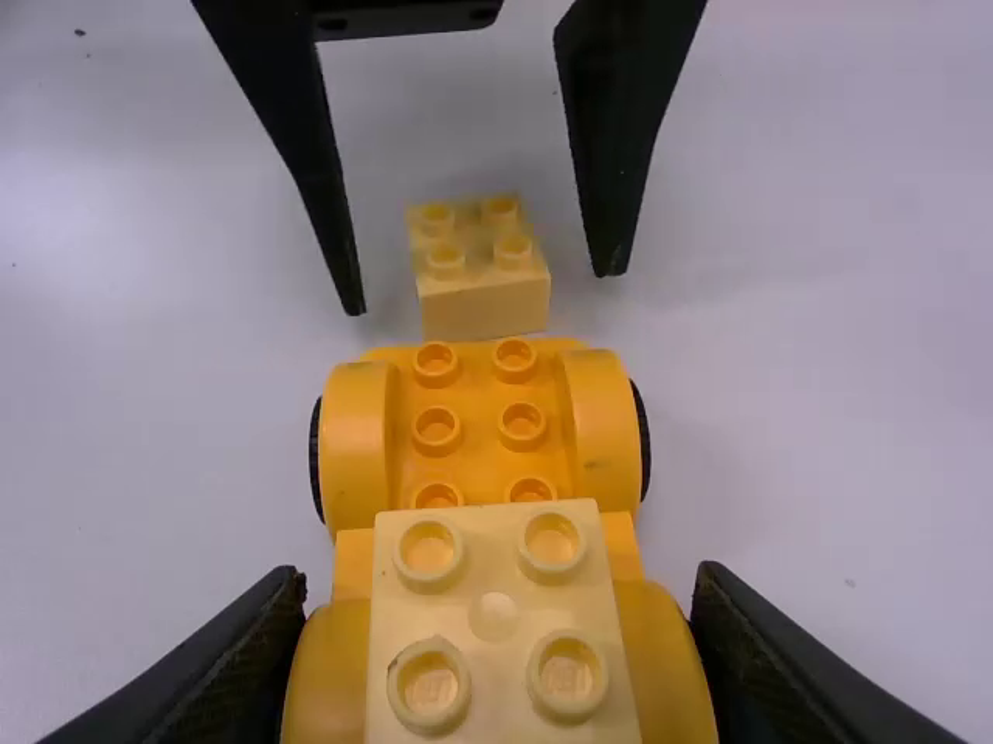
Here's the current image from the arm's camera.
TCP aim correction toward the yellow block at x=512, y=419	right by 0.1 inches, up by 0.5 inches
